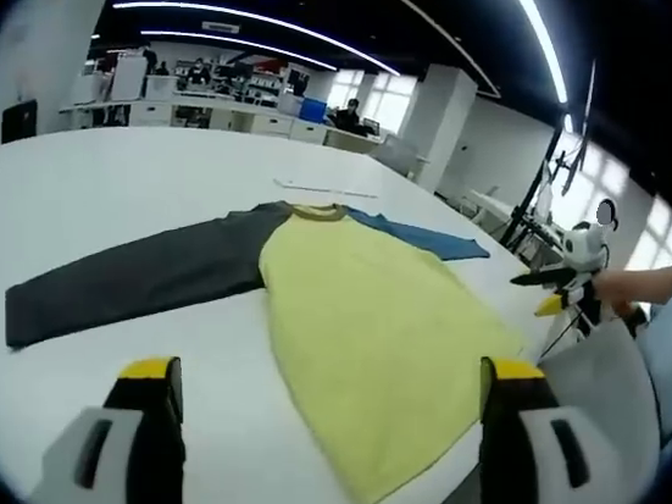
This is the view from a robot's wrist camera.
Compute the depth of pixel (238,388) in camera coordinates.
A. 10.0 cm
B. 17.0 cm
B
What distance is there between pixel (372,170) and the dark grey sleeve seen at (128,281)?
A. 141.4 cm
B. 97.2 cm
B
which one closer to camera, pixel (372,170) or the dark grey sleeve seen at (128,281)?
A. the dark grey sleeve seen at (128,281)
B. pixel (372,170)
A
